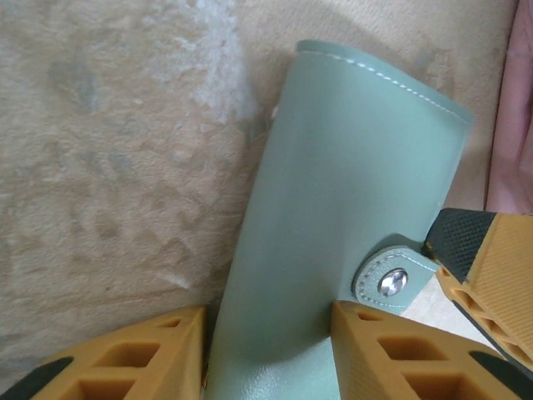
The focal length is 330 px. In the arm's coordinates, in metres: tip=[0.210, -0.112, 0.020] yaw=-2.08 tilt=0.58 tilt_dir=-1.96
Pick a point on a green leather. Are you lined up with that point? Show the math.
Green leather: pixel (333, 192)
Spot straight below the gripper: (265, 316)
Gap right in the image ≈ 0.012 m
Gap up in the image ≈ 0.040 m
Image right, in the arm's axes = (cos(yaw), sin(yaw)) = (cos(-2.08), sin(-2.08)) = (-0.487, -0.873)
Image up, in the arm's axes = (-sin(yaw), cos(yaw)) = (0.873, -0.487)
Move = gap right * image right + gap up * image up = 0.012 * (-0.487, -0.873) + 0.040 * (0.873, -0.487) = (0.029, -0.030) m
Target = tip + move = (0.210, -0.112) + (0.029, -0.030) = (0.239, -0.142) m
Distance to move = sqrt(0.029^2 + (-0.030)^2) = 0.042 m
Lined up (within 0.02 m)? 0.042 >= 0.02, so no
